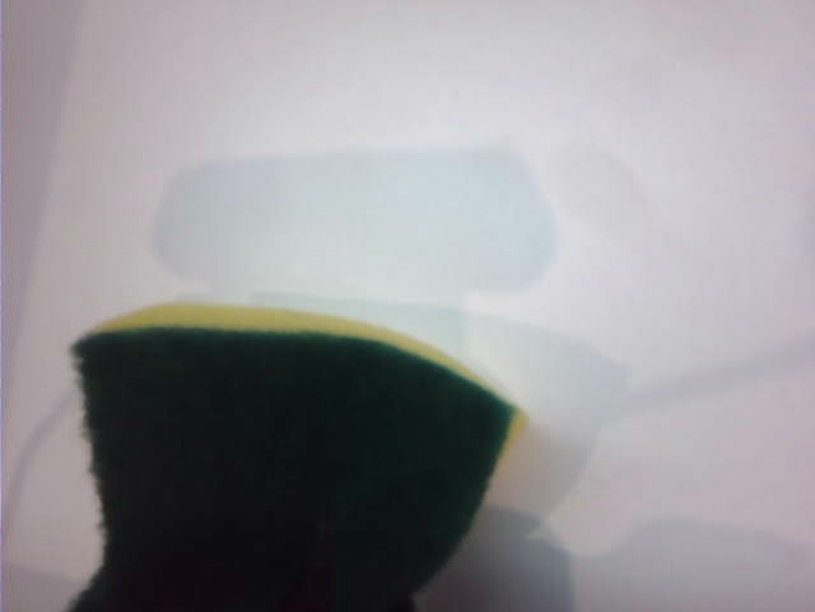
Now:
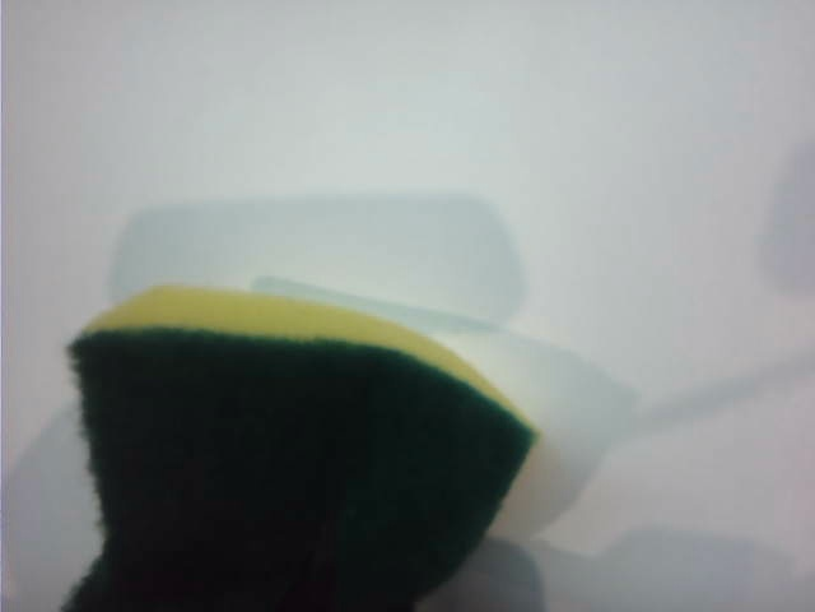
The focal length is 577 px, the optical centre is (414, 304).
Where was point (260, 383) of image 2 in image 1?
moved
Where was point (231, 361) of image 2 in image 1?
moved
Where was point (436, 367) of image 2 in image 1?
moved
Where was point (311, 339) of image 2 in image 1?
moved
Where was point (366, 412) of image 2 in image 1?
moved
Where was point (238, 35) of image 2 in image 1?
out of view
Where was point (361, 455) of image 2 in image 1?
moved
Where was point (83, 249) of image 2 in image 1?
out of view
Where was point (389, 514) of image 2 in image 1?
moved
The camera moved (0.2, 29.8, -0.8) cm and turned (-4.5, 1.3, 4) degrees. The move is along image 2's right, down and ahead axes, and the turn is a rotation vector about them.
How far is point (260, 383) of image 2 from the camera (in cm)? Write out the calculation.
In image 1: it moved, so can't triangulate
Estimated depth: about 8.2 cm
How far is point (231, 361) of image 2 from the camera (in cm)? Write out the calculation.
In image 1: it moved, so can't triangulate
Estimated depth: about 8.2 cm
